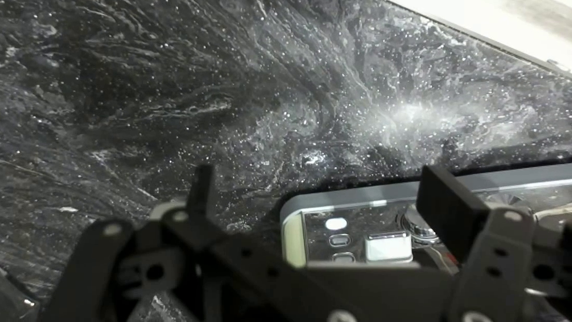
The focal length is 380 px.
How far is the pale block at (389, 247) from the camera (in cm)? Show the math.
True span ~ 3.3 cm
Edges: (364, 249), (411, 246)
Span in the image = sqrt((411 - 364)**2 + (249 - 246)**2) = 47 px
Depth = focal length * true span / span in the image = 380 * 3.3 / 47 = 26.7 cm
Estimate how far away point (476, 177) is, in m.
0.317
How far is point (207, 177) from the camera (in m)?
0.144
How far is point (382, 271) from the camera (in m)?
0.094
